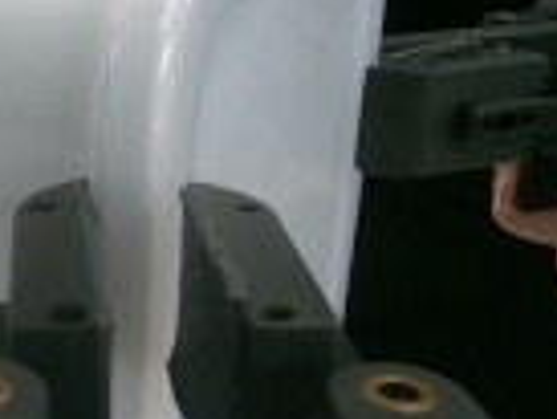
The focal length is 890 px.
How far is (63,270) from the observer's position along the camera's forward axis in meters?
0.090

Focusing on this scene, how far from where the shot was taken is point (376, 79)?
8.00 inches

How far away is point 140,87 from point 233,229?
0.091 ft

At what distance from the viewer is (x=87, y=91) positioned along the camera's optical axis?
0.124 metres

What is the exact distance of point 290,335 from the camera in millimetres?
83

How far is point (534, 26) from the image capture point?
0.827 ft

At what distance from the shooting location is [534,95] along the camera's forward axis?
0.707ft

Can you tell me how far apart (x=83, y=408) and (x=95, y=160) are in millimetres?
51

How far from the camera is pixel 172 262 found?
127 millimetres

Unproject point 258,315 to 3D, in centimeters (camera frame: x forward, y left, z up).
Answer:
(8.5, 0.2, -1.0)

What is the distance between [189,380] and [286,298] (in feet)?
0.066

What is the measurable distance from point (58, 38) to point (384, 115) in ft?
0.305

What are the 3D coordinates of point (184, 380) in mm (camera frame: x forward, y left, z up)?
(103, 11, -20)

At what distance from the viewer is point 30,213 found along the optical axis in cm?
10.3

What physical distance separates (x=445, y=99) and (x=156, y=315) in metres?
0.100

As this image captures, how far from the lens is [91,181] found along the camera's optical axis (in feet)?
0.410

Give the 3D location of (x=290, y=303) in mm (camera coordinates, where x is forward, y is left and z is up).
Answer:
(88, -1, -9)
